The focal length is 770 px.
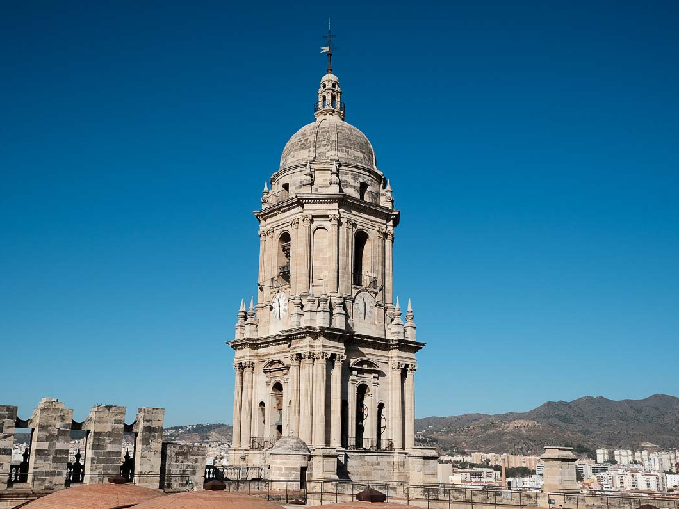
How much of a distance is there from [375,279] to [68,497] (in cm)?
2864

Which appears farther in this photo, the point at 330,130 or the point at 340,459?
the point at 330,130

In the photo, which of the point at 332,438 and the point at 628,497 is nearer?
the point at 628,497

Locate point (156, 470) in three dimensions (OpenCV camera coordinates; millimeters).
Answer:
(-6937, 8187, 28994)

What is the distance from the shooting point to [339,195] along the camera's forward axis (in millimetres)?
43784

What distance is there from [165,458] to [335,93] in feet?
91.4

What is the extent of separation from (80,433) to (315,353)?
15.1 meters

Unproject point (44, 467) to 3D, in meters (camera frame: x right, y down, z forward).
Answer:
(-10.15, 7.32, 26.25)

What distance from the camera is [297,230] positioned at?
4460 centimetres

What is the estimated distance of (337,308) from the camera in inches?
1657

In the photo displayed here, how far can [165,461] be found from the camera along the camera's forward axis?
29808mm

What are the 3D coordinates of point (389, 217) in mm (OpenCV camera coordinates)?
(3029, -2270, 46823)

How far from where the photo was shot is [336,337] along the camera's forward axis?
41345mm

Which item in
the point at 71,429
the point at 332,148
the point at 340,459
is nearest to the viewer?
the point at 71,429

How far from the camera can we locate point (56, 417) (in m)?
26.7

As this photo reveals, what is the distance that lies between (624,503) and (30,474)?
21.4 meters

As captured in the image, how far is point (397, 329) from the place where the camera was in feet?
145

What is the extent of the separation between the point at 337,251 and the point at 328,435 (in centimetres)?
1027

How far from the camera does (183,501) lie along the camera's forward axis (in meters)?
14.8

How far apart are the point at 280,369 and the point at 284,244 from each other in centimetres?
807

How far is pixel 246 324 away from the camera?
150ft

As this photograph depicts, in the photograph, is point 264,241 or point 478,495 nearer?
point 478,495

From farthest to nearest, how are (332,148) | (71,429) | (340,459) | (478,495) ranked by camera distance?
(332,148), (340,459), (478,495), (71,429)
